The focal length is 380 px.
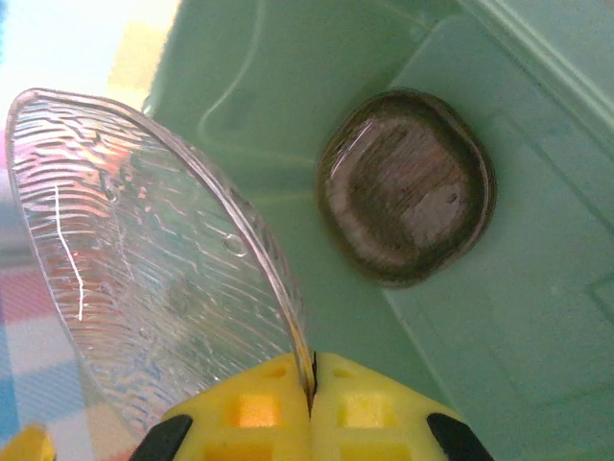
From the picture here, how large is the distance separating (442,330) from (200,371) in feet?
0.760

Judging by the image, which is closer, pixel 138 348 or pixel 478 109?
pixel 138 348

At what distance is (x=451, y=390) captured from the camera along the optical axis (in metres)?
0.314

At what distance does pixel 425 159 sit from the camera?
28.8 centimetres

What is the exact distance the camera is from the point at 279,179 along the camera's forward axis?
1.156 ft

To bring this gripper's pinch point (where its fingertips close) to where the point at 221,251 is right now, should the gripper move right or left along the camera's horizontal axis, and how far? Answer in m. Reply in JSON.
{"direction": "left", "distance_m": 0.028}

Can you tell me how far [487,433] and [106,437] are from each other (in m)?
0.619

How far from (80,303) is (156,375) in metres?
0.046

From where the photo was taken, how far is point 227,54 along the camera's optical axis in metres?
0.245

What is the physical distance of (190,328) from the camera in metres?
0.145

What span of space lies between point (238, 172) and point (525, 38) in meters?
0.232

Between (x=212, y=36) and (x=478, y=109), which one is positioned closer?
(x=212, y=36)

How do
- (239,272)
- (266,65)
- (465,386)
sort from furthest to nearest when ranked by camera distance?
(465,386)
(266,65)
(239,272)

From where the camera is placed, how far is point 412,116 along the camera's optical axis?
284mm

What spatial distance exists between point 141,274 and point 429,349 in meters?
0.262

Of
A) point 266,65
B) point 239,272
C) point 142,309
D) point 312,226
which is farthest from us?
point 312,226

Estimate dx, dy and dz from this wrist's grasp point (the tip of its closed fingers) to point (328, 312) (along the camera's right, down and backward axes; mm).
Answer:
(20, 31, -216)

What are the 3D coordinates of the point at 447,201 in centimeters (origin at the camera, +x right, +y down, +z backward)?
(10.8, -2.3, -27.9)

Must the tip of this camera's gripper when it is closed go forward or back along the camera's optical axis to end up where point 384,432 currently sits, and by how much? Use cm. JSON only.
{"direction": "back", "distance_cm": 3.4}

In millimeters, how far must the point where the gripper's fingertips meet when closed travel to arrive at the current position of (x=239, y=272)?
43

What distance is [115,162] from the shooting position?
0.128 metres

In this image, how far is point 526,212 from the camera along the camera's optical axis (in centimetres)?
26.2

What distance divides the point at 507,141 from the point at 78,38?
1.242 feet

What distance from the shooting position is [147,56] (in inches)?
15.26

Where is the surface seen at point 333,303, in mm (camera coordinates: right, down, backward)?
(26, 60, -316)

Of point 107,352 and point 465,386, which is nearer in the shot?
point 107,352

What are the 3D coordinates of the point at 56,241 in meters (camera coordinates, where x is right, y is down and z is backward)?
(-0.102, 0.004, -0.155)
